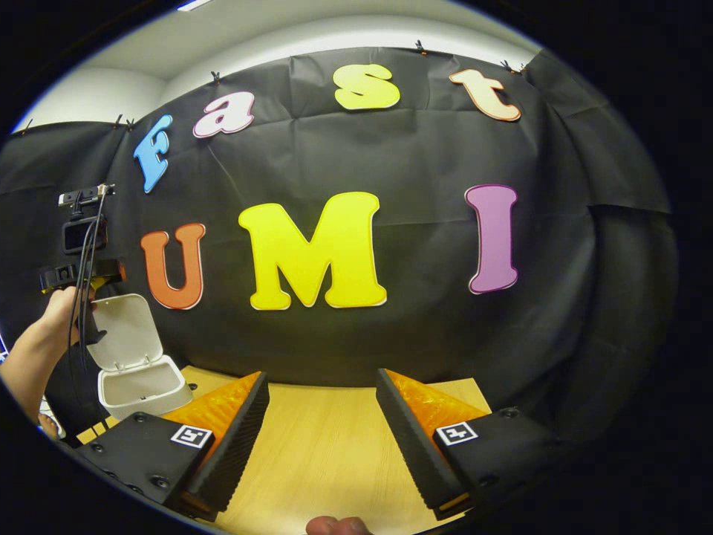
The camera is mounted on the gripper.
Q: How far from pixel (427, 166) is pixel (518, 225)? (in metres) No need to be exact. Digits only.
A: 0.30
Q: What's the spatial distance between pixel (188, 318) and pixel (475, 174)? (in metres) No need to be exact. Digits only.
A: 0.99
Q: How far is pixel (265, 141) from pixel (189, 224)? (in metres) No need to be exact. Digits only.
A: 0.37
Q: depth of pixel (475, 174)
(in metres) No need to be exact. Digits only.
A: 0.52
